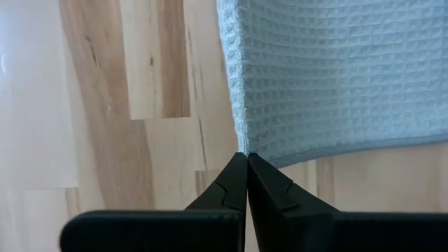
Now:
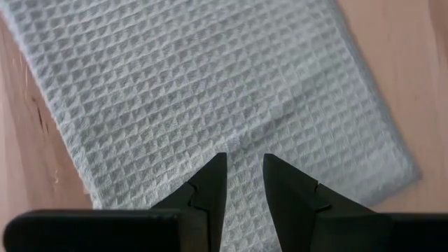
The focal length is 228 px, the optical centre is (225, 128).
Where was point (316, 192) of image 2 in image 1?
on the gripper
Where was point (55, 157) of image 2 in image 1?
[107, 89]
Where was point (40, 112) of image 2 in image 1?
[93, 50]
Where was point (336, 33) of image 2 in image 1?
out of view
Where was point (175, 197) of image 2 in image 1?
on the gripper
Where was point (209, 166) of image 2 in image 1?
on the gripper
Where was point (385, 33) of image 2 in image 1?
out of view
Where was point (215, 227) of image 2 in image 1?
on the gripper
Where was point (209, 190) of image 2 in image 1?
on the gripper
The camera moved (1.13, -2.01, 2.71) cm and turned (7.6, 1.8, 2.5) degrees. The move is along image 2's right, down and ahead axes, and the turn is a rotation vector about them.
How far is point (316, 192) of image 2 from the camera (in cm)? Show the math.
In image 1: it moves with the camera, so can't triangulate
Depth ~ 6.7 cm
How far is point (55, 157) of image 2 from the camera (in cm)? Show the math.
In image 1: (107, 89)
Lens distortion: small
Without the rotation = (107, 89) rotated by (-7.6, -1.8, -2.5) degrees = (98, 125)
Shift in x = 98 - 55 = 43 px
Pixels from centre = 98 - 225 = -127 px
Depth = (focal length * move right - pixels from centre * move ahead) / shift = (228 * 1.13 - (-127) * 2.71) / 43 = (257.64 - (-344.17)) / 43 = 601.81 / 43 = 14.0 cm
